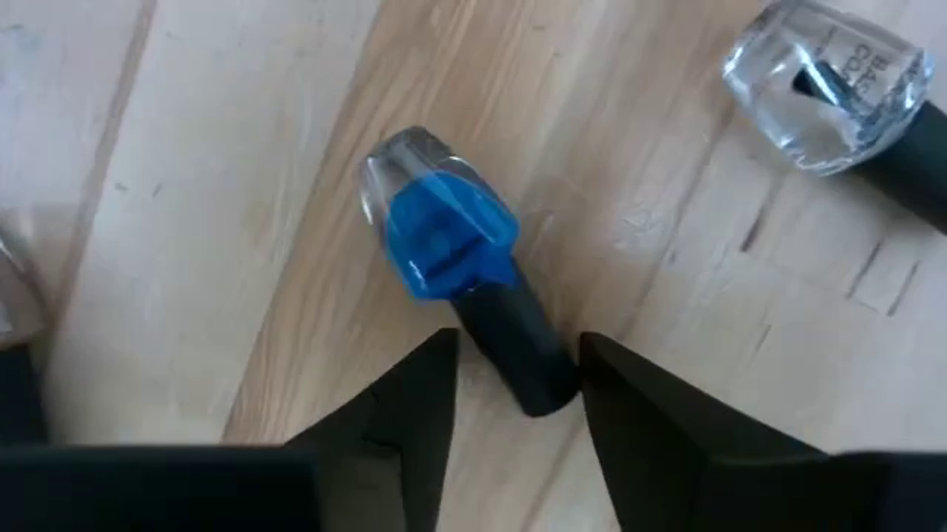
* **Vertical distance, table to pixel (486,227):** 1.7 centimetres.
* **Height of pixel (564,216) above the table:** 0.0 centimetres.
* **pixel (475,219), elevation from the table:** 1.6 centimetres.
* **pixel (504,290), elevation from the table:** 1.6 centimetres.
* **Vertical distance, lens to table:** 10.7 centimetres.
